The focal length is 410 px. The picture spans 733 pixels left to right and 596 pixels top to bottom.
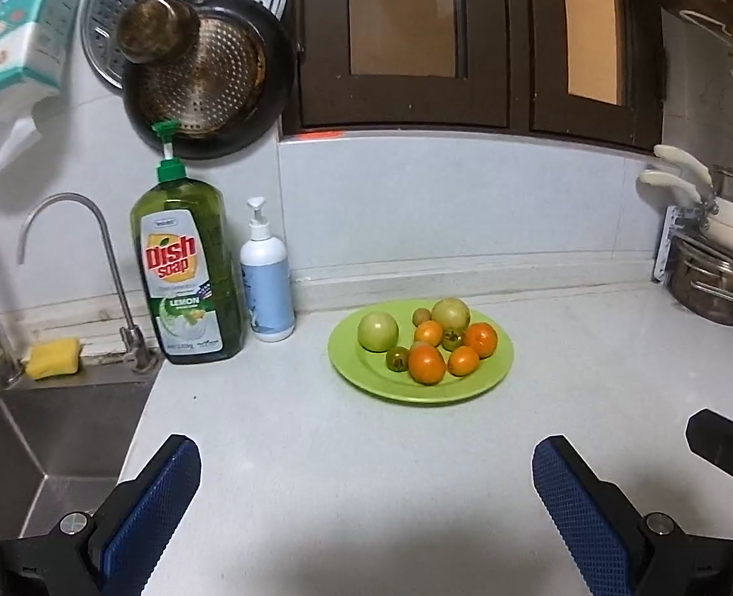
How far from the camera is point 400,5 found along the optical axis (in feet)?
1.689

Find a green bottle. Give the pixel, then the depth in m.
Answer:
[188, 278], 0.424 m

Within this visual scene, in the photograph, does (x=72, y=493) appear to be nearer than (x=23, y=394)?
No

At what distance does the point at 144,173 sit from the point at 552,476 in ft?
1.865

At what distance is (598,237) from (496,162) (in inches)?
10.22

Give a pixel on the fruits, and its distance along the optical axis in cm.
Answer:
(431, 336), 47.5 cm

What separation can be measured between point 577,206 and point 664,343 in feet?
0.897

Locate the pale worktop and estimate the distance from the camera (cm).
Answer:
[372, 502], 29.4 cm

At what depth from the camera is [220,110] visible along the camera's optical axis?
0.430 metres

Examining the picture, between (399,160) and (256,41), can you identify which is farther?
(399,160)

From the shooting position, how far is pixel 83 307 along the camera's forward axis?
53.1 centimetres

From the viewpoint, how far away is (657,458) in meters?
0.299

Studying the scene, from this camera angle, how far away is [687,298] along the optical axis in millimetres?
579

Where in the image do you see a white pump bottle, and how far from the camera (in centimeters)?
(266, 278), 47.9 centimeters

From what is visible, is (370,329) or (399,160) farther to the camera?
(399,160)

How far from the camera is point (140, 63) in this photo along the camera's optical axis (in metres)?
0.361

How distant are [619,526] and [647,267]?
0.812 metres

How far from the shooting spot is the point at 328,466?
0.331 meters

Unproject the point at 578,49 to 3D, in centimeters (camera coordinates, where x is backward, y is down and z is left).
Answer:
(-56.3, -46.2, -38.6)

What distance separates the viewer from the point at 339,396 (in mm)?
419

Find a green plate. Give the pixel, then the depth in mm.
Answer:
[480, 387], 395 mm

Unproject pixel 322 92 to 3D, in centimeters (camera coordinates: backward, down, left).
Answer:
(-54.3, -30.6, 6.4)
